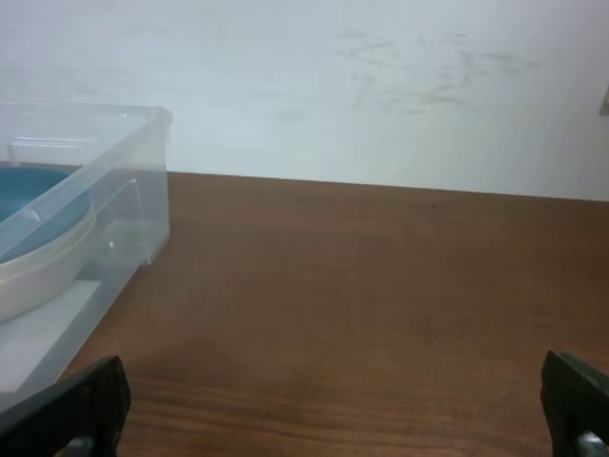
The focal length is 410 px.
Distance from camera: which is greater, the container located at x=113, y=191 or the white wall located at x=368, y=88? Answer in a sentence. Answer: Of the container located at x=113, y=191 and the white wall located at x=368, y=88, the camera is farther from the white wall.
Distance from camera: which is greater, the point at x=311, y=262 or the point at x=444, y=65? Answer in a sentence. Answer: Of the point at x=311, y=262 and the point at x=444, y=65, the camera is farther from the point at x=444, y=65.
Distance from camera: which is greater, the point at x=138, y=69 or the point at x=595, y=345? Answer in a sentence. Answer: Of the point at x=138, y=69 and the point at x=595, y=345, the camera is farther from the point at x=138, y=69.
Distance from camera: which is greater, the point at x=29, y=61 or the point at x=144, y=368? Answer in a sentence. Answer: Of the point at x=29, y=61 and the point at x=144, y=368, the camera is farther from the point at x=29, y=61.
